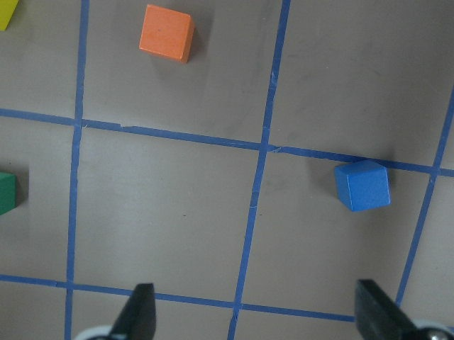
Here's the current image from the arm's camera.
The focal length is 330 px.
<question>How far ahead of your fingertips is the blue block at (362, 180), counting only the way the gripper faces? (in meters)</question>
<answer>0.243 m</answer>
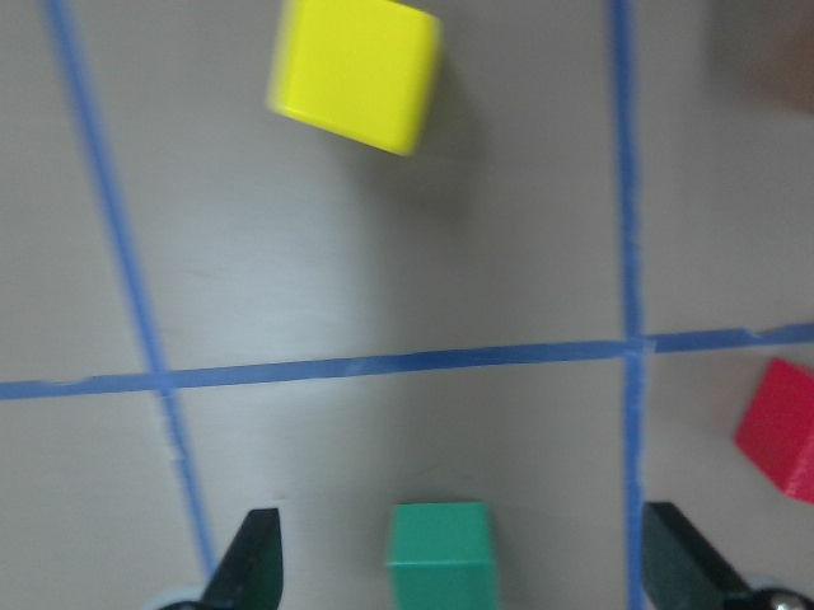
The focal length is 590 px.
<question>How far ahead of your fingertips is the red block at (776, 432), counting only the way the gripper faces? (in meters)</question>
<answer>0.113 m</answer>
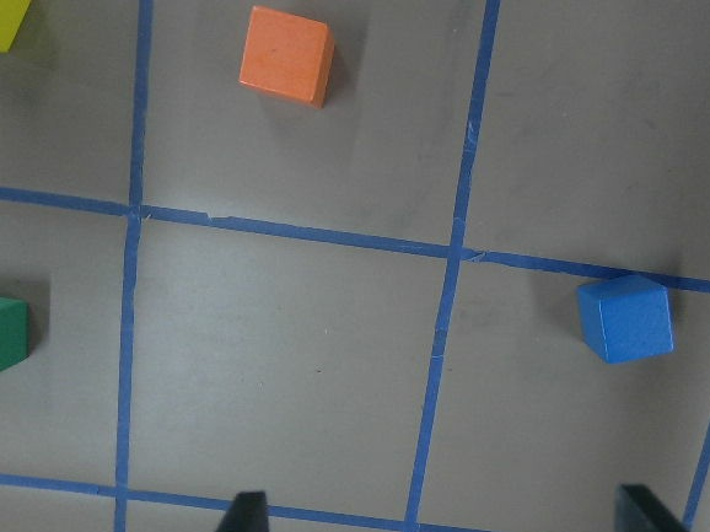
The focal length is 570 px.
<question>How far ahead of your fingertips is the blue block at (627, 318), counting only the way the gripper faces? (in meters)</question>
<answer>0.245 m</answer>
